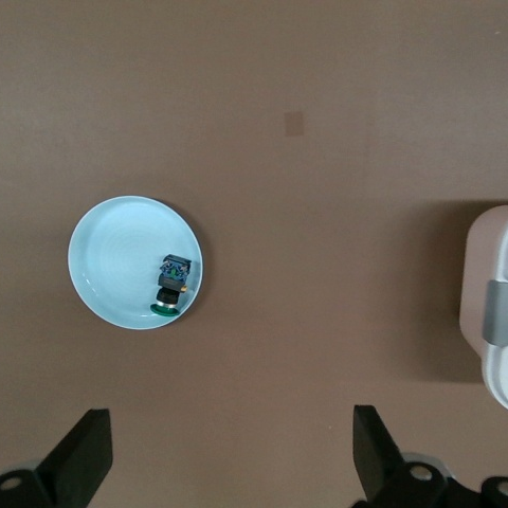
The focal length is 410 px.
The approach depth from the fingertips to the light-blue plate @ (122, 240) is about 40.6 cm.
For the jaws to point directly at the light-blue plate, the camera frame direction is up.
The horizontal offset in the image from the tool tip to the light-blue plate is 18.1 cm to the left.
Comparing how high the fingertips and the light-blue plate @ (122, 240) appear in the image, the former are lower.
